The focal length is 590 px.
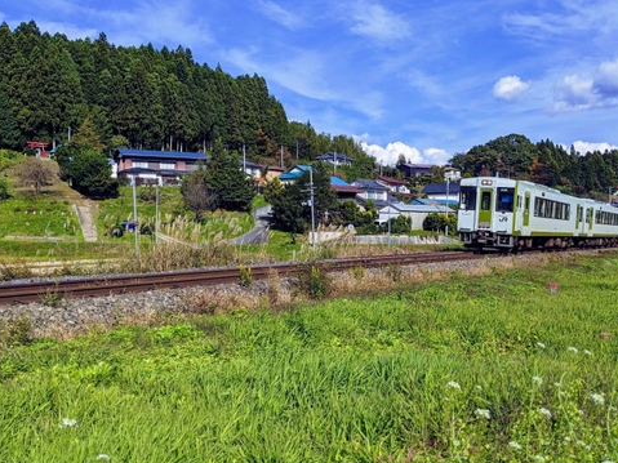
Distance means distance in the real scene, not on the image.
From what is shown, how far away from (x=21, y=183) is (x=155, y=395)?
50.4 m

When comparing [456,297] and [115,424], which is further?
[456,297]

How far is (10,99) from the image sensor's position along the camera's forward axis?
6671 cm

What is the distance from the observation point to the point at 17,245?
3101 centimetres

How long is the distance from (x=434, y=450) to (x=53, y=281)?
31.7 feet

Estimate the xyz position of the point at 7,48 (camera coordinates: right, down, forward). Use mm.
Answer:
(-35603, -21801, 72993)

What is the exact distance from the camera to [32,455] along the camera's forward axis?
11.1 ft

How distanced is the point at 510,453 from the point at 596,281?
43.9ft

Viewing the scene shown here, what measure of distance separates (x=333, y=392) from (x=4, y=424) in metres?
2.23

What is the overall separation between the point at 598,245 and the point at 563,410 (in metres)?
31.5

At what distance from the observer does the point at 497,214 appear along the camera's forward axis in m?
20.3

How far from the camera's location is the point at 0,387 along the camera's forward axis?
197 inches

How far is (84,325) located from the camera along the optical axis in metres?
8.66

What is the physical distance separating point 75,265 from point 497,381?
45.1 ft

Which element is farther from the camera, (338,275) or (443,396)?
(338,275)

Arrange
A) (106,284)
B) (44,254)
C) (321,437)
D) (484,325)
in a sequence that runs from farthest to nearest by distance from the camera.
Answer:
(44,254) > (106,284) > (484,325) > (321,437)

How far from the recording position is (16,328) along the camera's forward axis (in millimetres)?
7924

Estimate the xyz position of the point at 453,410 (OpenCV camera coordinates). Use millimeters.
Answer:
(967, 1196, 3882)

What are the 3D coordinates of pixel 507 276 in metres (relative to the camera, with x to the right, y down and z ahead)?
(5.30, 1.21, 15.28)

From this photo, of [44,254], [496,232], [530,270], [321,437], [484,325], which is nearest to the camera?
[321,437]

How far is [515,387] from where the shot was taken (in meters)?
4.22

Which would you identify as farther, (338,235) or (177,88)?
(177,88)

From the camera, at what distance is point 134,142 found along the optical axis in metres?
74.4
